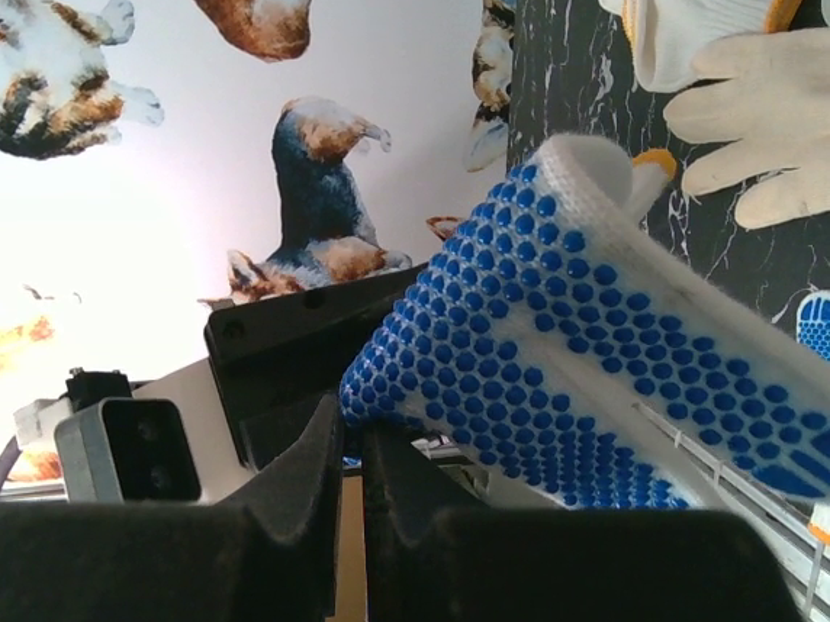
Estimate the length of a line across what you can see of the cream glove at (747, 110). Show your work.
Actual size ≈ 12.5 cm
Endpoints: (747, 36), (747, 226)
Apparent size = 226 - 36 = 190 px
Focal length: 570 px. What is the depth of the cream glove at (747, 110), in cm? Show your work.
Depth = focal length × actual size / apparent size = 570 × 12.5 / 190 = 37.5 cm
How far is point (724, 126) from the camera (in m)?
0.399
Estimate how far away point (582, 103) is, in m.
0.605
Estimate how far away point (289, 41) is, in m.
0.769
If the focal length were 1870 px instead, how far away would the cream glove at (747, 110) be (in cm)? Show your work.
Depth = focal length × actual size / apparent size = 1870 × 12.5 / 190 = 123.0 cm
